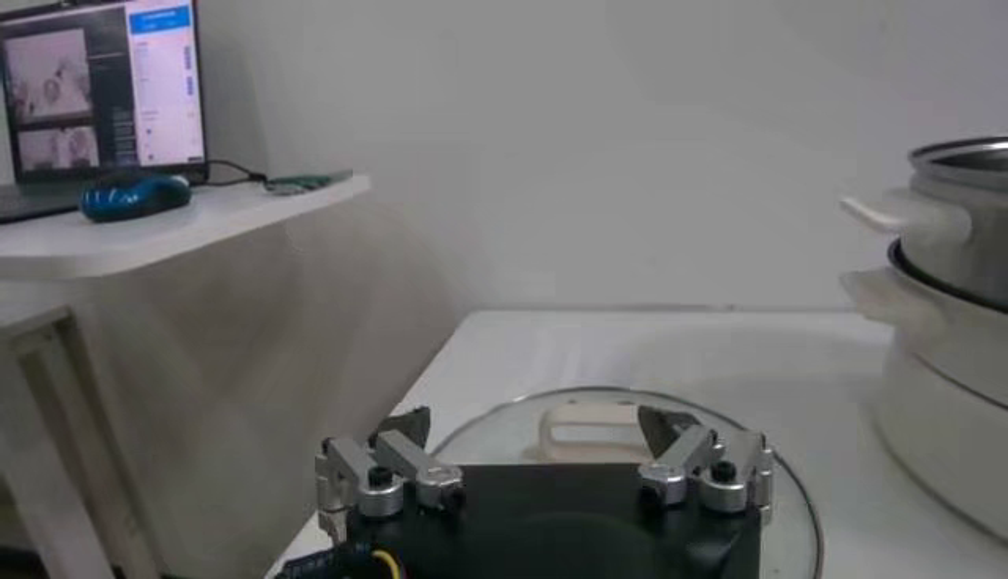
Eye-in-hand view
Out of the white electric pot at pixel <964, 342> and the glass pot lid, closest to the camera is the white electric pot.
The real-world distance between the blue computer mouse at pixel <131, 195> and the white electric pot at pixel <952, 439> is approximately 0.629 metres.
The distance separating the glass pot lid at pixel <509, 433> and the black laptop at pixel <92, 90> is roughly 0.769 metres.
